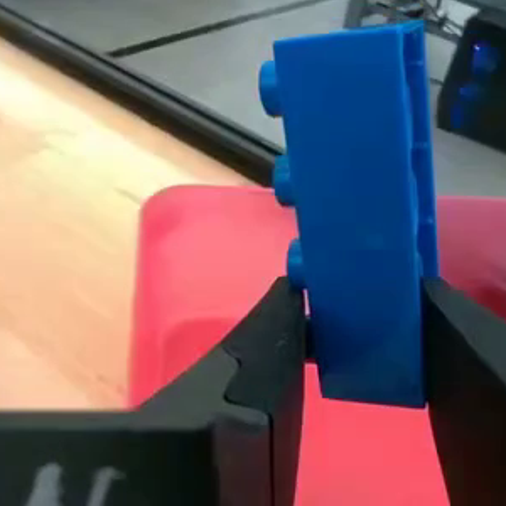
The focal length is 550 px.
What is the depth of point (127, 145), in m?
0.334
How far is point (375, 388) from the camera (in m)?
0.095
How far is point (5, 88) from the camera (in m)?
0.359
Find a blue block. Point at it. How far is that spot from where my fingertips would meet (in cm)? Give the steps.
Where the fingertips would meet: at (356, 297), depth ~ 10.9 cm
Blue block: at (344, 81), depth ~ 8.0 cm
Ahead = object depth - fingertip depth = 8.0 - 10.9 = -2.9 cm
Right of the fingertips ~ -0.4 cm
Down from the fingertips ~ -3.7 cm
Distance = sqrt(ahead**2 + right**2 + down**2) = sqrt((-2.9)**2 + (-0.4)**2 + (-3.7)**2) = 4.7 cm
